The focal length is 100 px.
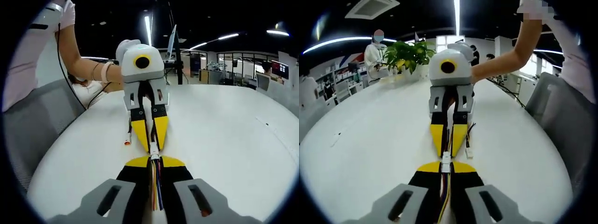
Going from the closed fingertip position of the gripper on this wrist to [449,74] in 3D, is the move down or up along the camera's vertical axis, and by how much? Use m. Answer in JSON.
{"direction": "up", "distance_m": 0.122}

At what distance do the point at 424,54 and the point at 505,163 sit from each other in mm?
668

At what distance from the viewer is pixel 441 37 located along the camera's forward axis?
392.2 centimetres

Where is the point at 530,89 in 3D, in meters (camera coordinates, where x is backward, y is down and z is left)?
(-1.874, -0.712, -2.230)

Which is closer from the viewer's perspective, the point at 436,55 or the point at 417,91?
the point at 436,55

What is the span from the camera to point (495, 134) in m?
0.182

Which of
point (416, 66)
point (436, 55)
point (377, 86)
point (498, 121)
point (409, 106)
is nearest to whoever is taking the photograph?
point (436, 55)

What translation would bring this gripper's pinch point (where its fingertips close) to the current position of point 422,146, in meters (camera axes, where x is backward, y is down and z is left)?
(-0.035, 0.002, 0.041)

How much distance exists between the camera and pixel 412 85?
565 millimetres

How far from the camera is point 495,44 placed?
3.617 meters

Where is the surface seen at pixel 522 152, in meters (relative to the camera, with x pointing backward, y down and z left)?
(-0.131, 0.067, -0.137)

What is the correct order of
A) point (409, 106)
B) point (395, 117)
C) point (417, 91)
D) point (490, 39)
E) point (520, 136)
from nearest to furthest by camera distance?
point (520, 136), point (395, 117), point (409, 106), point (417, 91), point (490, 39)

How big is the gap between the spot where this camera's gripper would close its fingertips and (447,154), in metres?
0.009

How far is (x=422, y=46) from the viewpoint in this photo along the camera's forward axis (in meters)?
0.491

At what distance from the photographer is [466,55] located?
0.154 meters

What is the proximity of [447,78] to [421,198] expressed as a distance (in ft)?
0.570

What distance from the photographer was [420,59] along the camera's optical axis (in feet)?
1.784

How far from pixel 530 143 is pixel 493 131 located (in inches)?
3.62

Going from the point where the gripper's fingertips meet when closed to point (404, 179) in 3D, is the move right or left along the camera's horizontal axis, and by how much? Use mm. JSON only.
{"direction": "left", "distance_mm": 55}

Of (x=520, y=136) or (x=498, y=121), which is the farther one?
(x=498, y=121)

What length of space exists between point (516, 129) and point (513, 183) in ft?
0.450

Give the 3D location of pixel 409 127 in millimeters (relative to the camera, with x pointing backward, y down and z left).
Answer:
(-205, 26, 83)

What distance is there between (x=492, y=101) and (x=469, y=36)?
5.422 meters

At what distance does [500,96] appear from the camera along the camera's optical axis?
14.84 inches

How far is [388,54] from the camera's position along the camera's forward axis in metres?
0.466

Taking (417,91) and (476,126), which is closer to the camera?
(476,126)

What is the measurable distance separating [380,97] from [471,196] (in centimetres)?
52.4
